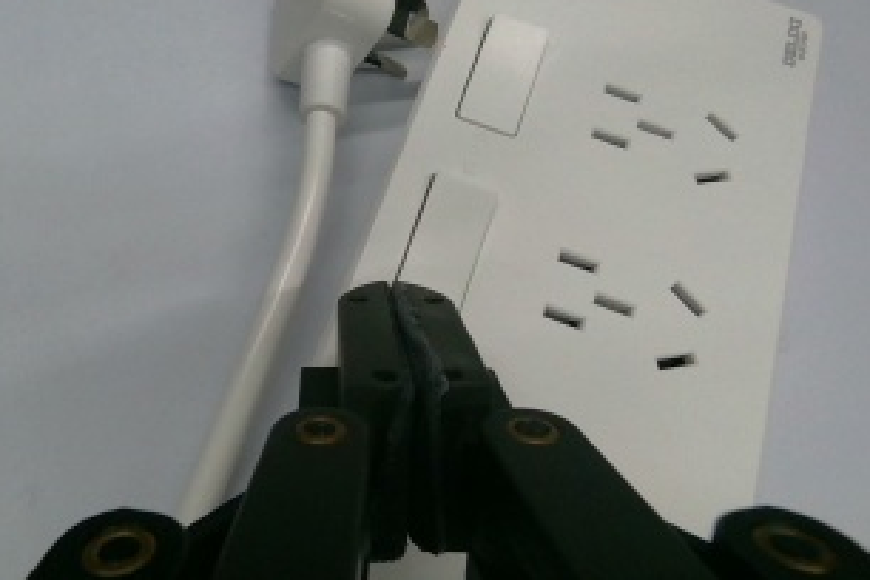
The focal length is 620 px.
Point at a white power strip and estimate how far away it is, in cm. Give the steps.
Location: (587, 206)
Opposite edges: (380, 215), (782, 272)
Apparent span = √((782 − 380)² + (272 − 215)²) = 406 px
Actual span ≈ 8.5 cm
Distance = focal length × actual span / apparent span = 620 × 8.5 / 406 = 13.0 cm
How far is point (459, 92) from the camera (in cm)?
13.4
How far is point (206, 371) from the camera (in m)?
0.137
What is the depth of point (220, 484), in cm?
11.8
